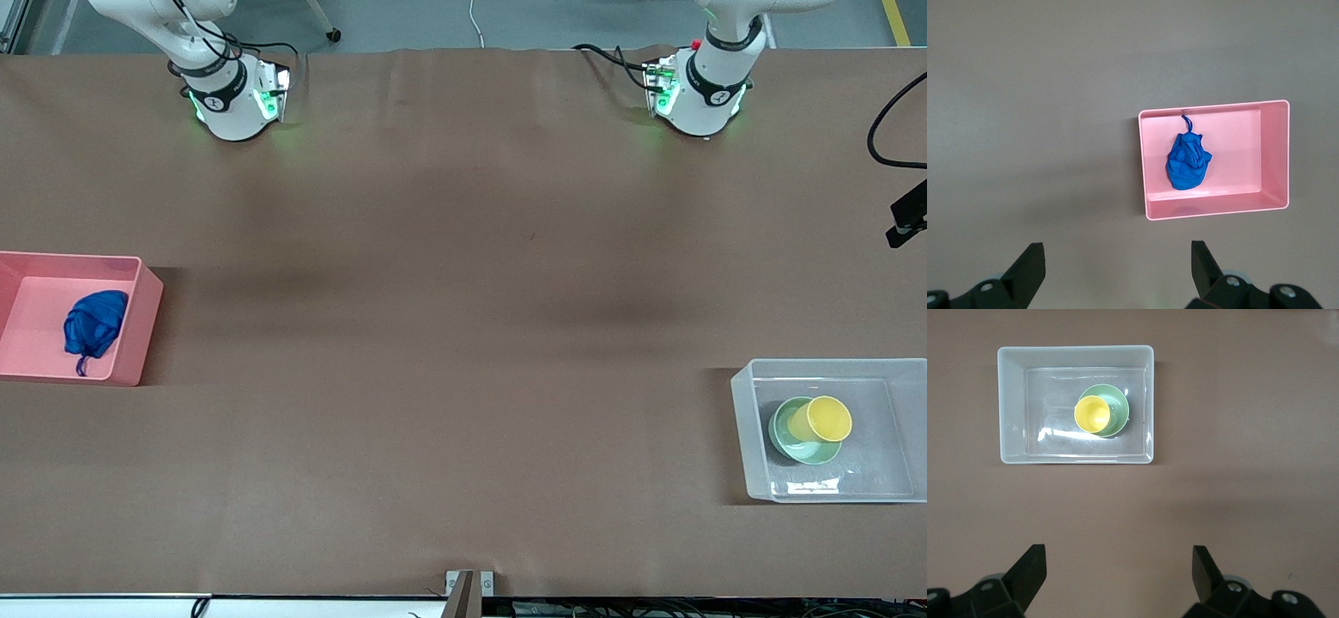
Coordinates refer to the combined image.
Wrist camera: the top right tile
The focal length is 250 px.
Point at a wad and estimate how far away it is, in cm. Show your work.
Pixel: (1187, 162)
Edges: (1178, 189), (1197, 134)
Size in the image = sqrt((1197 - 1178)^2 + (189 - 134)^2) = 58 px
Physical size: about 14.3 cm
Distance from the camera = focal length * physical size / size in the image = 250 * 14.3 / 58 = 61.6 cm
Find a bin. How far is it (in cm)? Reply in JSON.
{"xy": [1275, 154], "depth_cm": 57.6}
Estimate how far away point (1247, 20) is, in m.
0.578
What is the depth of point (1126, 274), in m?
0.672
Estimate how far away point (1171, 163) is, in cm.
61.2
